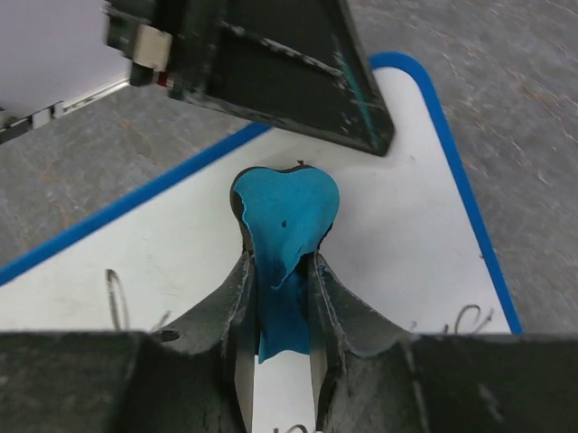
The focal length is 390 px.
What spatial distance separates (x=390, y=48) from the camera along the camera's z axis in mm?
367

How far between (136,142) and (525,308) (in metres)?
0.360

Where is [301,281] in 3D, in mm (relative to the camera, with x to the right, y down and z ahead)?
(4, 23, 135)

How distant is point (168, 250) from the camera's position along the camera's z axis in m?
0.150

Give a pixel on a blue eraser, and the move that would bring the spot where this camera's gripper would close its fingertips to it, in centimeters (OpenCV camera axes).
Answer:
[286, 212], offset (0.1, -1.9, -1.5)

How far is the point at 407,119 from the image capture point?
0.159 m

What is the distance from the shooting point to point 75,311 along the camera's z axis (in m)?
0.149

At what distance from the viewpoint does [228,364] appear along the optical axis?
2.45 inches

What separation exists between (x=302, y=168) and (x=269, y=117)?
2.1 centimetres

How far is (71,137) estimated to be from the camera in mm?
411

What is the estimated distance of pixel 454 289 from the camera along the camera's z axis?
170 millimetres

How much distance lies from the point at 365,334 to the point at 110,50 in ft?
1.639

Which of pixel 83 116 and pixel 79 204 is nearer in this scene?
pixel 79 204

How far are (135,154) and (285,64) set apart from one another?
289 millimetres

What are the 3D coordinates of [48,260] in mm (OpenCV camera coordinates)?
(-88, 16, 141)

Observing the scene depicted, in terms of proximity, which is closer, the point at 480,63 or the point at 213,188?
the point at 213,188

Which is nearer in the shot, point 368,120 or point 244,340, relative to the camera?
point 244,340

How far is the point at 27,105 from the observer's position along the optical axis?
481 mm
